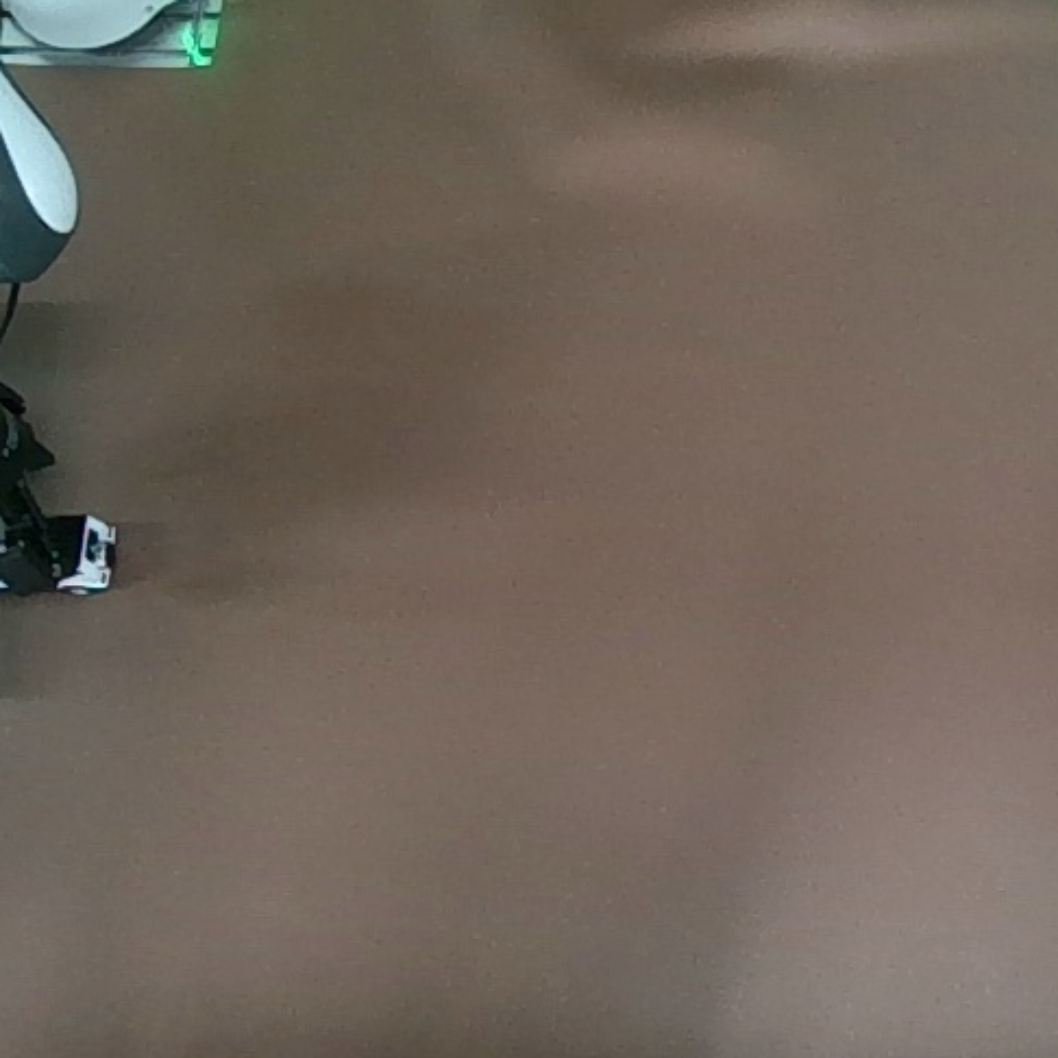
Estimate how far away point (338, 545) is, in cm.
110.8
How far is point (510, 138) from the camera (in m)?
1.224
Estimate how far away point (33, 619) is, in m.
1.088
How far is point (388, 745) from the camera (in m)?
1.054
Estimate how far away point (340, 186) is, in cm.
121.3
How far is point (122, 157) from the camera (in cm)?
122.1
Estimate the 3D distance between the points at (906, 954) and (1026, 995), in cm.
8.7
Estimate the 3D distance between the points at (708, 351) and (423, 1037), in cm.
57.0
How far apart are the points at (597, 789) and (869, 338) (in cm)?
42.9
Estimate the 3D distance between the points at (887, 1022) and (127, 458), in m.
0.723
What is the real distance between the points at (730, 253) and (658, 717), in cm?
39.9
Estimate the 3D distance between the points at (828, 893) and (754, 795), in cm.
8.7
